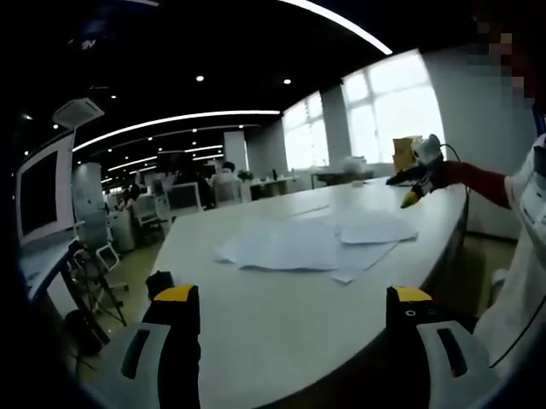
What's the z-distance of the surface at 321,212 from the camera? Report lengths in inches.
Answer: 29.3 inches
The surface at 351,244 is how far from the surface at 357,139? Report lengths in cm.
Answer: 306.4 centimetres
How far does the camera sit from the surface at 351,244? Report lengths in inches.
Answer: 16.0 inches
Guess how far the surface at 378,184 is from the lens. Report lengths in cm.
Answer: 139.7 centimetres
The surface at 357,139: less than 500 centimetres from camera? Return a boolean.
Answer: true
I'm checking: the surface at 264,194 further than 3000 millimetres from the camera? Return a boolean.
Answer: true
